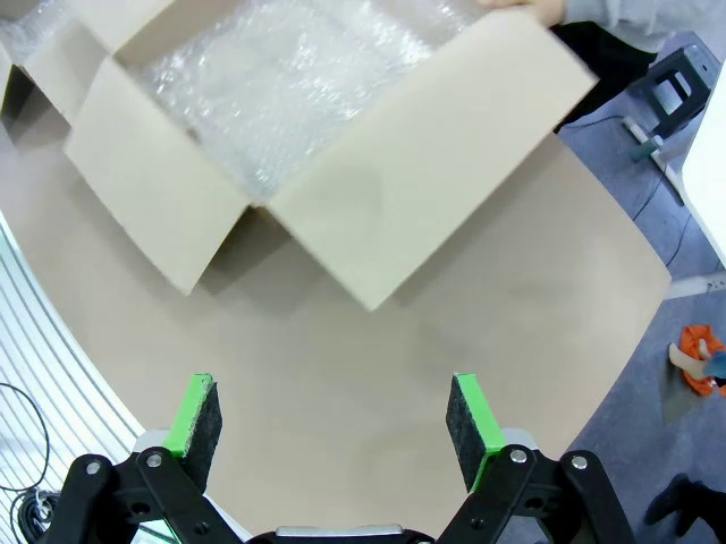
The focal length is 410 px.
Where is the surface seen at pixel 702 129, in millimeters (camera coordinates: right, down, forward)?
(631, -281, 535)

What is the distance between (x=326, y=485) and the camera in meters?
0.39

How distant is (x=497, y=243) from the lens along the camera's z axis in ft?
1.46

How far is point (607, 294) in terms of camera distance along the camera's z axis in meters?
0.45

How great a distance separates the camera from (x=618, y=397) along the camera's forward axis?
4.394ft

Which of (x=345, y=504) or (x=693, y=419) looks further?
(x=693, y=419)

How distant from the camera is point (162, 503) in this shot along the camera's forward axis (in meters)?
0.07

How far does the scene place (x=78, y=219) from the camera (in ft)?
1.32

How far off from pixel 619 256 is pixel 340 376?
1.252ft

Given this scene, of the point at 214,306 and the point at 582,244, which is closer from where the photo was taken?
the point at 214,306

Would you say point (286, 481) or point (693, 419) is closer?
point (286, 481)

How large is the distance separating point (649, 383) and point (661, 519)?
703 millimetres

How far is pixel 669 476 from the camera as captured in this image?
1.31 metres

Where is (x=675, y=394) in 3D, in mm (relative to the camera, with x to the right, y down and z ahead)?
(1359, 499, 1372)

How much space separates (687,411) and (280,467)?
6.159ft

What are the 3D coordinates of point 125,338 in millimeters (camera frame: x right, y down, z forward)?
(-259, 63, 392)

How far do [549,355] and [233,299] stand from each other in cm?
35.4

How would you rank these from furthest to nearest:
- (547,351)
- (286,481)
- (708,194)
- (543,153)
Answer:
(708,194) → (543,153) → (547,351) → (286,481)

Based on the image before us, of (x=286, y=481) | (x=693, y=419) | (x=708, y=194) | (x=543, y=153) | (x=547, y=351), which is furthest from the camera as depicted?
(x=693, y=419)

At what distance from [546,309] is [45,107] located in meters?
0.72

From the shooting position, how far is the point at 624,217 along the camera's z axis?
47.1 cm

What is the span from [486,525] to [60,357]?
0.67m

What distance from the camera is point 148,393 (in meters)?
0.39
